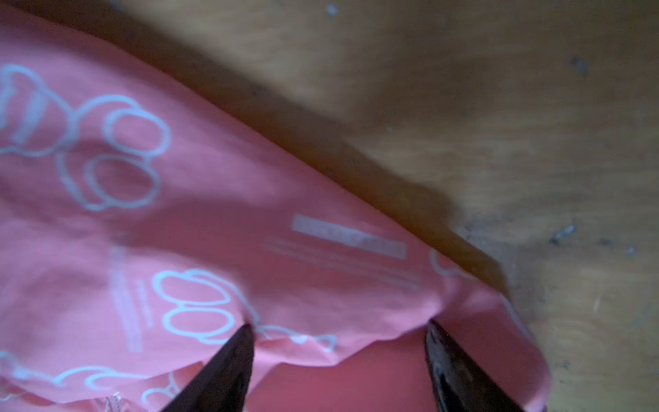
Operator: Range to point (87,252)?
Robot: 86 mm
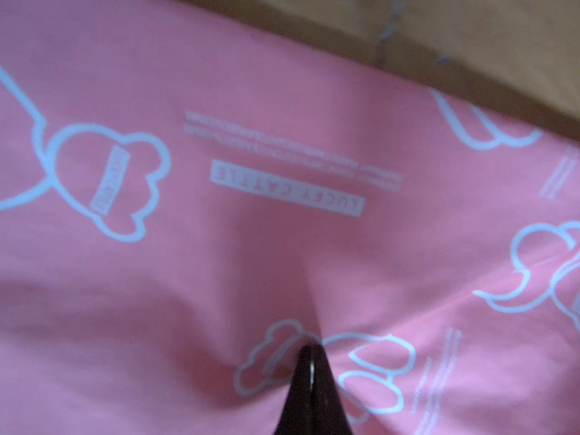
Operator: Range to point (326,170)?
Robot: 75 mm
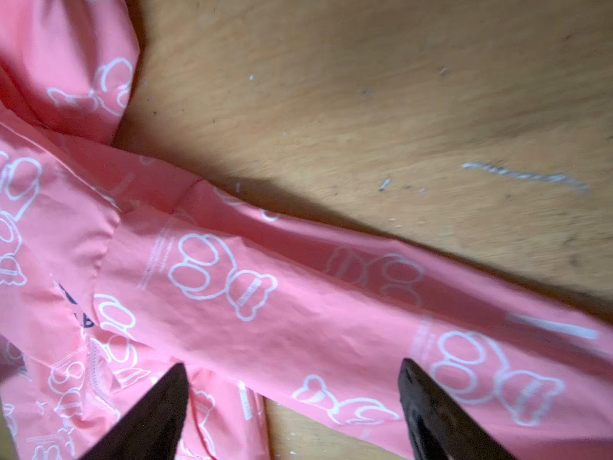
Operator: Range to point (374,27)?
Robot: 158 mm
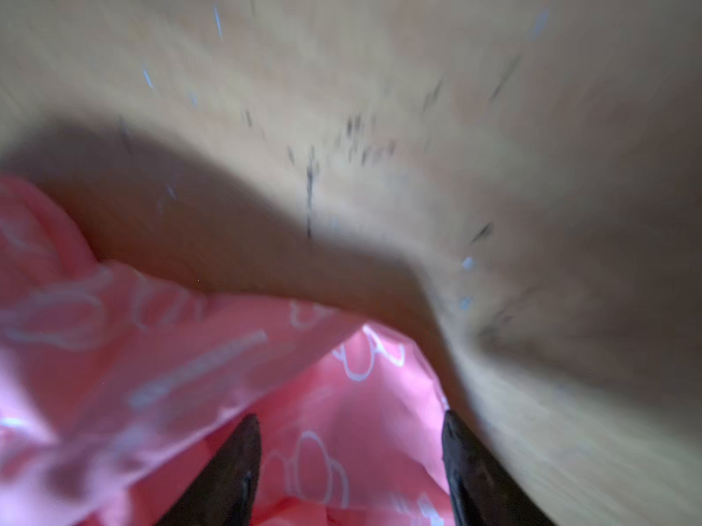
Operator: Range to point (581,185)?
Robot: 93 mm
